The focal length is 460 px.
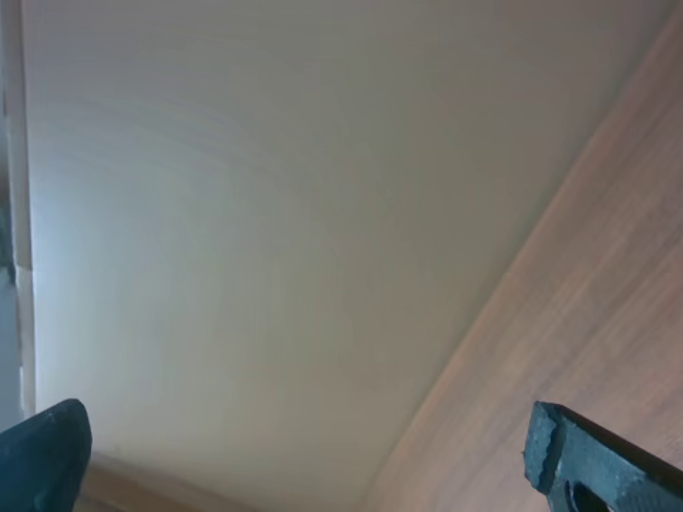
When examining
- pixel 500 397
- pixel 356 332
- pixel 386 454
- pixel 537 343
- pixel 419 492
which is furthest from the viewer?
pixel 386 454

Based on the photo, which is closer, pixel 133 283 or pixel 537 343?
pixel 537 343

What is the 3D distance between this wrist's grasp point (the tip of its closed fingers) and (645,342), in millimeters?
340

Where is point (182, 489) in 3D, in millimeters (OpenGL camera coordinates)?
(-382, -564, -1085)

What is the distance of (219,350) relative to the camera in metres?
0.83

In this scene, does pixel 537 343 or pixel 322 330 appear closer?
pixel 537 343

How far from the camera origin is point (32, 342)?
91.6cm

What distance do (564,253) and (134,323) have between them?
0.72 metres

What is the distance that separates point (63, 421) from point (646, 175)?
1.546ft

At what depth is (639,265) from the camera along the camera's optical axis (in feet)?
1.25

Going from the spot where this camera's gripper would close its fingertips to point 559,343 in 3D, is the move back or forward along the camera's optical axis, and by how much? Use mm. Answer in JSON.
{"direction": "forward", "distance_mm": 362}

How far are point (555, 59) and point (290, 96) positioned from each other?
1.008 feet

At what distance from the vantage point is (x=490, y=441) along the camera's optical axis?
1.707ft

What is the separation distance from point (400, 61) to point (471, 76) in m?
0.08

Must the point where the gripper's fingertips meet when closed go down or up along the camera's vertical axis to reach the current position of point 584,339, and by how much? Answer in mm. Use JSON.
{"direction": "down", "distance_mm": 39}

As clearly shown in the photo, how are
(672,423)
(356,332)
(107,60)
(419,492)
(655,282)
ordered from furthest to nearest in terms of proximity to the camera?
(356,332) > (419,492) > (107,60) > (655,282) > (672,423)

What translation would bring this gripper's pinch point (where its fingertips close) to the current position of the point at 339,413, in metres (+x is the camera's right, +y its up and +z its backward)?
(0.001, -0.258, -0.766)

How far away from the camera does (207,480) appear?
1.05 m

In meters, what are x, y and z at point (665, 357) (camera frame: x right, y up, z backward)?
(0.219, -0.069, -0.322)

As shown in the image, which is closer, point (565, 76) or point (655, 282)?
point (655, 282)

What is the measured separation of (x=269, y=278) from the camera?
2.399 feet

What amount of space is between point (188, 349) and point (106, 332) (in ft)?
0.56

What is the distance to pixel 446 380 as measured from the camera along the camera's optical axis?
726 millimetres

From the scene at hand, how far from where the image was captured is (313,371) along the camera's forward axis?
0.82 metres

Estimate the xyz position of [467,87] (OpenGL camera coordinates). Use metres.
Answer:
(0.146, 0.197, -0.545)

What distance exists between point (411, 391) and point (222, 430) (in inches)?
16.37

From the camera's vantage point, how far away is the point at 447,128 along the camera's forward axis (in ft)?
1.88
